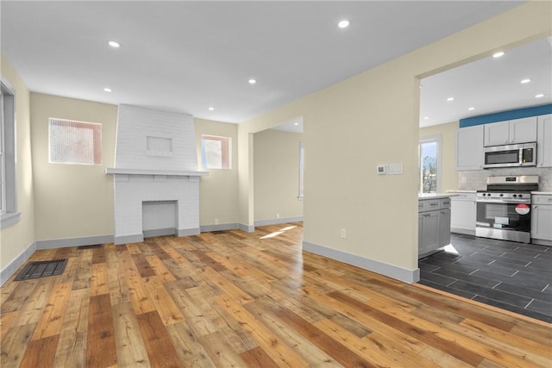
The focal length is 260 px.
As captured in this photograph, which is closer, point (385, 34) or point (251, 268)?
point (385, 34)

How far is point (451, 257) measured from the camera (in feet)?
13.1

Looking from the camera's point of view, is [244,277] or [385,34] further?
[244,277]

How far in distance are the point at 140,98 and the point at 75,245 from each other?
294 centimetres

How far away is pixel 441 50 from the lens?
2.70 meters

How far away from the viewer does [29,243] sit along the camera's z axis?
409 centimetres

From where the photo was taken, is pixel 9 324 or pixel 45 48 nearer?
pixel 9 324

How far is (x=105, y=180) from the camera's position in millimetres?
5004

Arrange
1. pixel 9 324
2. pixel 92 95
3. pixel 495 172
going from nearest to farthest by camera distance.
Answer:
pixel 9 324
pixel 92 95
pixel 495 172

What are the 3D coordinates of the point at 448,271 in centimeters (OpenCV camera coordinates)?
(223, 114, 335)

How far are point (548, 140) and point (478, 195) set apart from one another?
1496mm

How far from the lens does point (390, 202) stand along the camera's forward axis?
10.5 ft

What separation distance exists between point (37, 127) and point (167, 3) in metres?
3.95

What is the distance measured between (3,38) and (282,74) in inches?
120

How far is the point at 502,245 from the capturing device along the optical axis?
15.6 feet

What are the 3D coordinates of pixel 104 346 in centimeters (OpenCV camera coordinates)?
(-121, 115, 183)

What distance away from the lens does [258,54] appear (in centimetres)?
305

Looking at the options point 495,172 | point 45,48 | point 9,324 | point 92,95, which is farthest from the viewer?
point 495,172

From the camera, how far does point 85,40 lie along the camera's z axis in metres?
2.71

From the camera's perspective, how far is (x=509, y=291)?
274cm

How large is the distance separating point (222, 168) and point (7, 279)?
4.22m

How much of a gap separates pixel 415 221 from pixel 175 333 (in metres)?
2.68

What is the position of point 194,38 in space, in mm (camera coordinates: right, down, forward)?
(-843, -1508, 2676)
